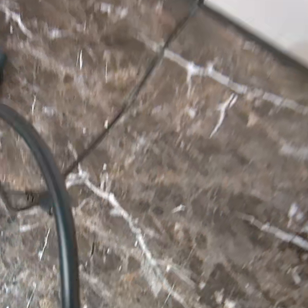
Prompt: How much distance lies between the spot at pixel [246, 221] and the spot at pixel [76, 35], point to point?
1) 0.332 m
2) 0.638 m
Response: 1

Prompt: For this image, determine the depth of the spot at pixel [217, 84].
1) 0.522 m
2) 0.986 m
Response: 1

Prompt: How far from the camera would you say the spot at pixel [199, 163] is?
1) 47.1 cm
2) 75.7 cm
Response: 1

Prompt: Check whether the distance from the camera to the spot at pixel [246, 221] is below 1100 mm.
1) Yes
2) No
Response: 1

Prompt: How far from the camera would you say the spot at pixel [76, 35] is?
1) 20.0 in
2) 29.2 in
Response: 1

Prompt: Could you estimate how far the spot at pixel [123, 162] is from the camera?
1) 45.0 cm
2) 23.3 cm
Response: 1

